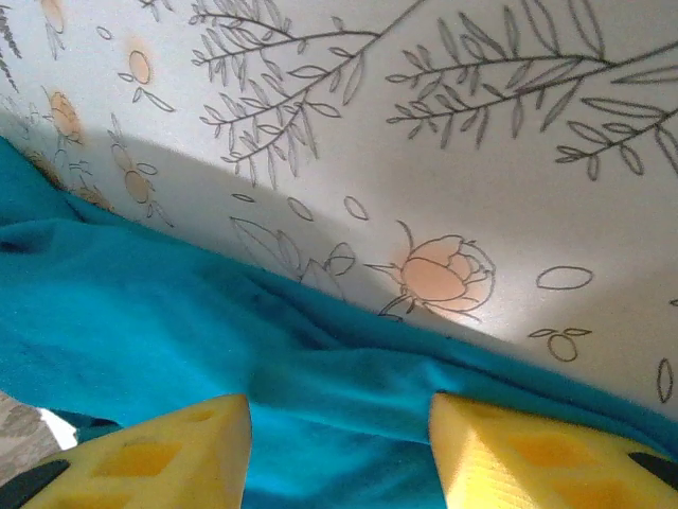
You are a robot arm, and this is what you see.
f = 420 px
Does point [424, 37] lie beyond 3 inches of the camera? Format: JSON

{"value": false}

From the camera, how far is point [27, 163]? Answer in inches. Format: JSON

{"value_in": 7}

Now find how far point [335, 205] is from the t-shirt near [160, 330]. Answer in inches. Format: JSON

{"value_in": 2}

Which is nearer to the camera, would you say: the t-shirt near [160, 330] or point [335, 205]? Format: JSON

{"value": "point [335, 205]"}

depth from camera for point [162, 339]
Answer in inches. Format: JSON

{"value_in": 4}

